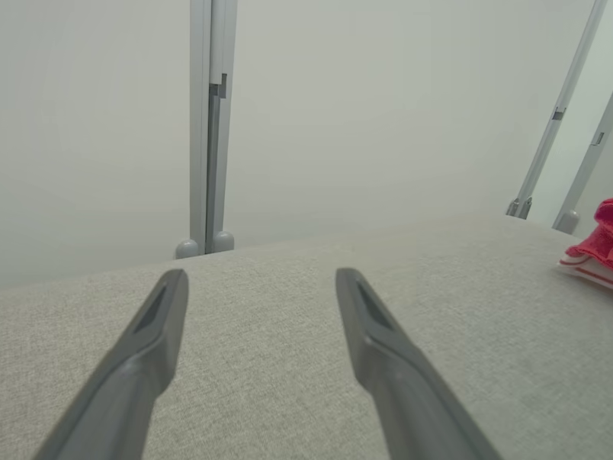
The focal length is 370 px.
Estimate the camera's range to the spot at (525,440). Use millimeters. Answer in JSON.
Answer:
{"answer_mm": 190}
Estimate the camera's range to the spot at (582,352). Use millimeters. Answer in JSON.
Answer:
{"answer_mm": 277}
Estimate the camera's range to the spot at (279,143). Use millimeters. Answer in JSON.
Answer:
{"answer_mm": 674}
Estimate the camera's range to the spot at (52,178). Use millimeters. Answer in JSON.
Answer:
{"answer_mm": 474}
